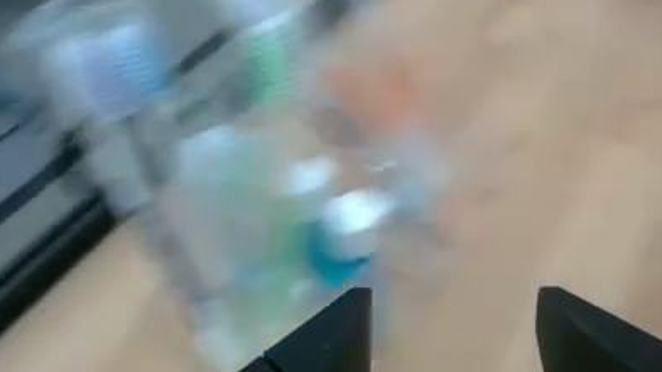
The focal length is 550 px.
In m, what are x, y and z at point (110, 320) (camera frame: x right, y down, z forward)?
(-0.124, 0.077, 0.325)

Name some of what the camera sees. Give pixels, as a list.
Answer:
- cup (254, 190)

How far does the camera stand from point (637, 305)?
0.28 meters

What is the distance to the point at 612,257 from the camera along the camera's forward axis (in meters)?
0.30

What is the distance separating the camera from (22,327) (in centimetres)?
33.0

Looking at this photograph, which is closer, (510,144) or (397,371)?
(397,371)

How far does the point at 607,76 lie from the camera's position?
15.88 inches

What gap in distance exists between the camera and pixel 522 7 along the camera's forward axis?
1.567ft

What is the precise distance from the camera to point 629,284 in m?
0.29

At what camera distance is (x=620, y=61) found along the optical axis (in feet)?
1.35

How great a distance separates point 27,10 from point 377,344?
8.058ft

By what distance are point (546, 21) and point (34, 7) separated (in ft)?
7.70

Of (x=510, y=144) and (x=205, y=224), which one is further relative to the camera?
(x=510, y=144)

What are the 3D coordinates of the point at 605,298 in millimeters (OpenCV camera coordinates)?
(153, 62, 285)

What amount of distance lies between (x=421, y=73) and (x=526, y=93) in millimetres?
84

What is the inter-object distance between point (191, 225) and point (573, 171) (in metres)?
0.25

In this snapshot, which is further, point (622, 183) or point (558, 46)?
point (558, 46)

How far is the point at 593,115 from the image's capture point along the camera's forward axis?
1.241ft
